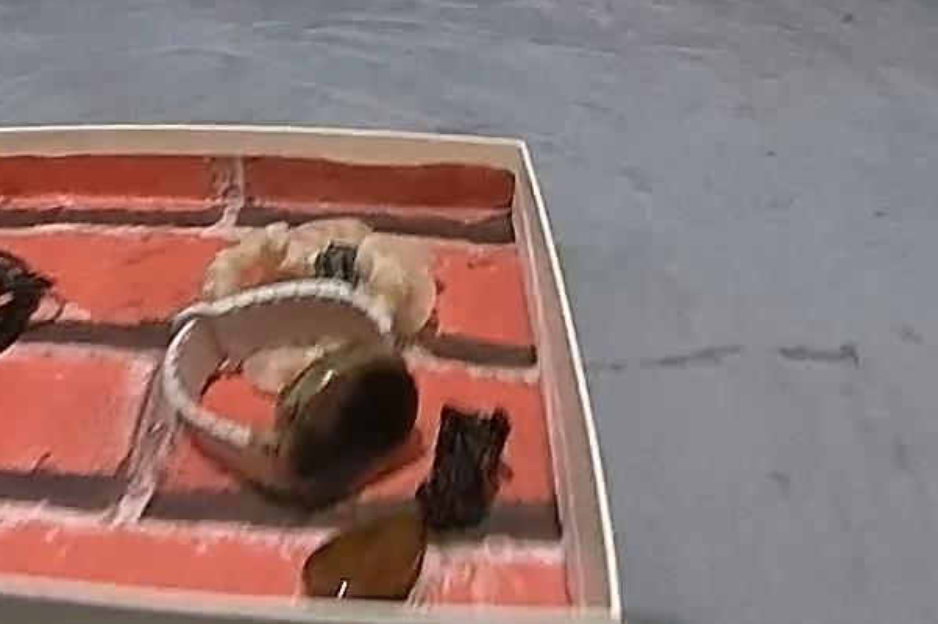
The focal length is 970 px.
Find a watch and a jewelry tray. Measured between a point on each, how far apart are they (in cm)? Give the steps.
Watch: pixel (344, 417), depth: about 25.2 cm
Jewelry tray: pixel (58, 523), depth: about 26.0 cm
Gap in the image plane: about 8.5 cm
Depth gap = 26.0 - 25.2 = 0.8 cm
Straight-line distance = sqrt(gap in the image plane^2 + depth gap^2) = sqrt(8.5^2 + 0.8^2) = 8.5 cm
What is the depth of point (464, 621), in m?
0.198
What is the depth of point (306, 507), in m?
0.268
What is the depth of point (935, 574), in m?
0.250
